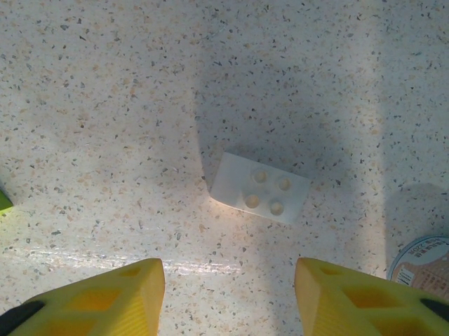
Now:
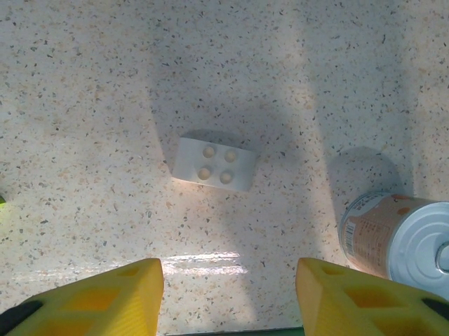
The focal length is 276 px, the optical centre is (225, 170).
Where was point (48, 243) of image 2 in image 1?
[58, 258]
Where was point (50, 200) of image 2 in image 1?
[65, 209]
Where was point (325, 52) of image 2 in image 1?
[401, 69]
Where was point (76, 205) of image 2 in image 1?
[94, 217]
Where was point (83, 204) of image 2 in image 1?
[104, 217]
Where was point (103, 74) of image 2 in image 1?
[143, 67]
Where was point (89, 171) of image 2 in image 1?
[114, 180]
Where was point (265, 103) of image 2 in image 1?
[326, 122]
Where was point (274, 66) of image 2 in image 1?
[342, 79]
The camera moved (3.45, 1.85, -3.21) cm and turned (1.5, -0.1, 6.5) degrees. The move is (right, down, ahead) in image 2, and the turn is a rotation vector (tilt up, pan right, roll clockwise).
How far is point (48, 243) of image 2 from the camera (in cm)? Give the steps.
Same point in image 1: (58, 258)
Lens distortion: small
With the camera's turn undone = (58, 258) rotated by (-1.5, 0.1, -6.5) degrees = (69, 284)
Shift in y = 284 - 243 = 41 px
Pixels from centre = 284 - 170 = 114 px
Depth = (focal length * move down - pixels from centre * move ahead) / shift = (276 * 1.85 - 114 * (-3.21)) / 41 = (510.6 - (-365.94)) / 41 = 876.54 / 41 = 21.4 cm
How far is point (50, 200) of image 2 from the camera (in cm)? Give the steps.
Same point in image 1: (65, 209)
Lens distortion: small
With the camera's turn undone = (65, 209) rotated by (-1.5, 0.1, -6.5) degrees = (71, 234)
Shift in y = 234 - 200 = 34 px
Pixels from centre = 234 - 170 = 64 px
Depth = (focal length * move down - pixels from centre * move ahead) / shift = (276 * 1.85 - 64 * (-3.21)) / 34 = (510.6 - (-205.44)) / 34 = 716.04 / 34 = 21.1 cm
